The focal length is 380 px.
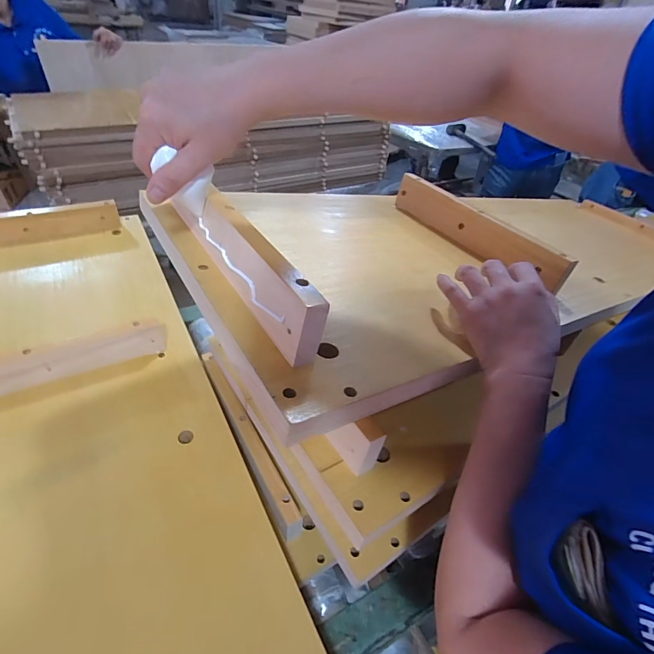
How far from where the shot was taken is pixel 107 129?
3.171 feet

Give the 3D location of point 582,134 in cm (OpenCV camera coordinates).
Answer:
(18.0, -13.6, 26.7)

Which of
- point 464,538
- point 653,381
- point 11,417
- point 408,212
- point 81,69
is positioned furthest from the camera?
point 81,69

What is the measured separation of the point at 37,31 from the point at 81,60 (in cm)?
15.0

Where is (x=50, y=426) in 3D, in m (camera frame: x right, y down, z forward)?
(-0.355, 0.128, 0.488)

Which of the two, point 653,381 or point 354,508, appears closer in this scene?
point 653,381

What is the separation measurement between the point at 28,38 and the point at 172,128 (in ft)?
5.32

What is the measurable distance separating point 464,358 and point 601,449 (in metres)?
0.12

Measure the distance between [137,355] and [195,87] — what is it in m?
0.41

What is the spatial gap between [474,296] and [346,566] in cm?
29.9

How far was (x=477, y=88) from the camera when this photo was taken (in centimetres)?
30.0

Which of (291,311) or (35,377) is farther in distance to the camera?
(35,377)

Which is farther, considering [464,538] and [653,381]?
[464,538]

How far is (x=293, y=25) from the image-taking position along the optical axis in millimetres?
2200

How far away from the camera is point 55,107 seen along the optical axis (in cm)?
104.1

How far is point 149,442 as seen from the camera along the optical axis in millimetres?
491

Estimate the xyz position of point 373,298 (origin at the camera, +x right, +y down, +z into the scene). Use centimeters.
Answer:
(4.9, -3.0, 39.6)

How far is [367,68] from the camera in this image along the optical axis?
294 mm

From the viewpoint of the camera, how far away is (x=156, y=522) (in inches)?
17.50

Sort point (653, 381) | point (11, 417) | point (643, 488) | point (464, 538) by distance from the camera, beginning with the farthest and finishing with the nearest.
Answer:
1. point (11, 417)
2. point (464, 538)
3. point (653, 381)
4. point (643, 488)

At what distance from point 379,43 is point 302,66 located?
62mm

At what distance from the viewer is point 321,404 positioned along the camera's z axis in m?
0.26

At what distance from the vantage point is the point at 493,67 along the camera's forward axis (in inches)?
11.28
